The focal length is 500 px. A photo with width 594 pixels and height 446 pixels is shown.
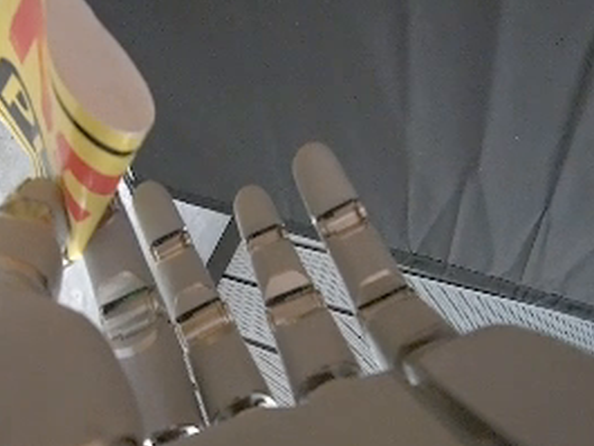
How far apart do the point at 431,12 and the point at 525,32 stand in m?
0.088

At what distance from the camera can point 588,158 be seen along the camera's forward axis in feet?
2.072

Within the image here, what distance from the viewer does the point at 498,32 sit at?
576 mm

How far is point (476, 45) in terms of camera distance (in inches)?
23.31

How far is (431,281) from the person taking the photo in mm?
872

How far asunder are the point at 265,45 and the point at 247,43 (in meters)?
0.027

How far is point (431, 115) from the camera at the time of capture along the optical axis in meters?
0.667

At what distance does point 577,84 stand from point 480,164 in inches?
5.17

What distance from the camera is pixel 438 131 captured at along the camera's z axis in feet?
2.228

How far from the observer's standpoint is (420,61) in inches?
24.64

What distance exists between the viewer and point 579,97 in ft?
1.941

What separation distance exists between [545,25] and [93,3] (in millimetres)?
590

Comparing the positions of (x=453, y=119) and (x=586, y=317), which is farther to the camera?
(x=586, y=317)

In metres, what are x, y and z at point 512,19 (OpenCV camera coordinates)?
(0.192, -0.174, 0.564)

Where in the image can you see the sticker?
(28, 32)

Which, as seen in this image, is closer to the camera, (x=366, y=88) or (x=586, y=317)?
(x=366, y=88)

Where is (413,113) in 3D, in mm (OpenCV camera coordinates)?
(130, -118, 676)

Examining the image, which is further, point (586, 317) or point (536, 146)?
point (586, 317)
